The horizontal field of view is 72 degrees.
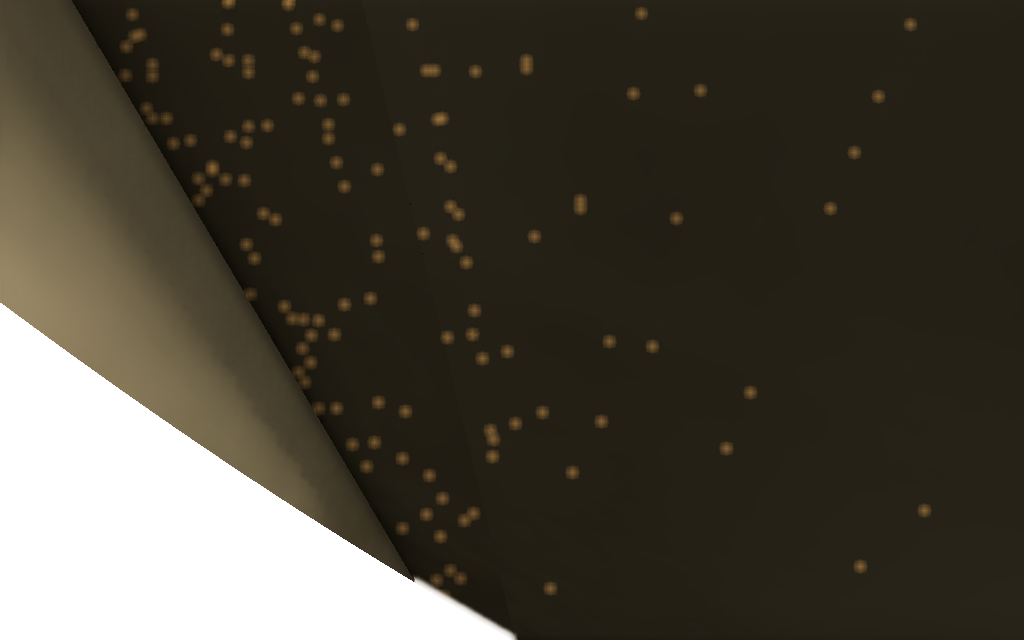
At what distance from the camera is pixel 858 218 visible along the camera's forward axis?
12.4 centimetres

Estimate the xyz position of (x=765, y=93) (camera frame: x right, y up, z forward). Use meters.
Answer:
(0.041, 0.037, 0.114)

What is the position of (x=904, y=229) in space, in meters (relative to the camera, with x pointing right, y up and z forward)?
(0.068, 0.016, 0.121)

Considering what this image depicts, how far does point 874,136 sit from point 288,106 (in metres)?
0.134

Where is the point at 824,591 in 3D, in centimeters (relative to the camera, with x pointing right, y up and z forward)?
(10.9, -9.5, 24.6)

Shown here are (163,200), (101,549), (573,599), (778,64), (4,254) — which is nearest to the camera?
(778,64)

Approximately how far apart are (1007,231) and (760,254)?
41 millimetres

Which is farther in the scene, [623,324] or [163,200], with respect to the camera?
[163,200]

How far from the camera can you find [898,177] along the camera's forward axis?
0.375 feet

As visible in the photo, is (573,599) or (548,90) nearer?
(548,90)

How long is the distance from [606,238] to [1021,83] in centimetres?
8.1

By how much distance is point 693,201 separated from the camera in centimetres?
13.9

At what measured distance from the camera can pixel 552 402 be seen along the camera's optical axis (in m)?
0.234

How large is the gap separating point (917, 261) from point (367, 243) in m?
0.145

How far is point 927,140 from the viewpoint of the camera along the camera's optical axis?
10.7 cm

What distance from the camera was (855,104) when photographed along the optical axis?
0.108 metres

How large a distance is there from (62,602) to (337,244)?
103.3cm

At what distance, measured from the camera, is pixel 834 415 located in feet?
0.554

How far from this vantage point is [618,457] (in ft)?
0.793

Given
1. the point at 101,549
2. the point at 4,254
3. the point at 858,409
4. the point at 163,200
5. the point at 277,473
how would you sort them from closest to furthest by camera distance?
the point at 858,409 → the point at 4,254 → the point at 163,200 → the point at 277,473 → the point at 101,549

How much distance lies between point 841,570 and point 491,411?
0.422 ft

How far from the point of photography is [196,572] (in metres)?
0.096

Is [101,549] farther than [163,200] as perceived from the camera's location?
Yes
